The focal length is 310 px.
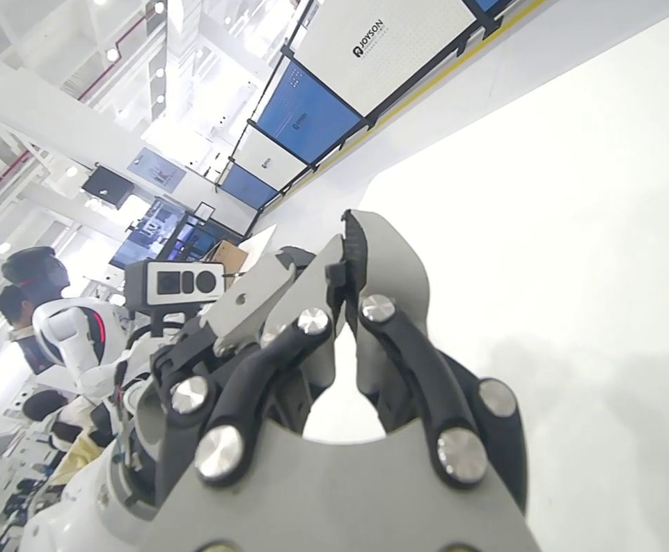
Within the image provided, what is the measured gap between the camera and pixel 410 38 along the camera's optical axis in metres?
1.736

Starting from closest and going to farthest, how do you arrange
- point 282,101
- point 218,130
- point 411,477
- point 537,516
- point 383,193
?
point 411,477 < point 537,516 < point 383,193 < point 282,101 < point 218,130

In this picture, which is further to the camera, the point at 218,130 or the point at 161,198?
the point at 218,130

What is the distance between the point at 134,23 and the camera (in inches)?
161.43

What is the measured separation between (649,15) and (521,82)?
1.431 ft

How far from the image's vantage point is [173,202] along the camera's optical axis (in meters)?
4.312

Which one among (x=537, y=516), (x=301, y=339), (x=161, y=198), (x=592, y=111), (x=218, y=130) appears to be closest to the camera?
(x=301, y=339)

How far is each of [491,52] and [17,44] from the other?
14.503ft

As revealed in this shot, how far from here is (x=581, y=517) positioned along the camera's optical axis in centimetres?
19.2

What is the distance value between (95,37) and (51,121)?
128.3 cm

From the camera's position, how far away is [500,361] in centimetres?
27.0

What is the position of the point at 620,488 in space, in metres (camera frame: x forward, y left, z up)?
(0.180, -0.167, -0.121)

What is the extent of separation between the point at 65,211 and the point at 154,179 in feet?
4.375

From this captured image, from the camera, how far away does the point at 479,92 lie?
139.3cm

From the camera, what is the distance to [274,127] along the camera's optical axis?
314.6 centimetres

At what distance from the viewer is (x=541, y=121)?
32.1cm

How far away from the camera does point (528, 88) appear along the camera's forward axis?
111.3 cm

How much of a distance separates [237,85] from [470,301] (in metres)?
6.082

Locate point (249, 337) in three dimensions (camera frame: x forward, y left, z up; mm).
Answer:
(159, 39, -27)

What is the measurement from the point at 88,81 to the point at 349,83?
3894 mm

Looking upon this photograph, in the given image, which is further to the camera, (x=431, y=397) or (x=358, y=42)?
(x=358, y=42)

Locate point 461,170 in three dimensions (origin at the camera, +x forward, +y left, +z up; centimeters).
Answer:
(41.1, -18.5, 15.3)

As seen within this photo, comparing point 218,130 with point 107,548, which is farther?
point 218,130
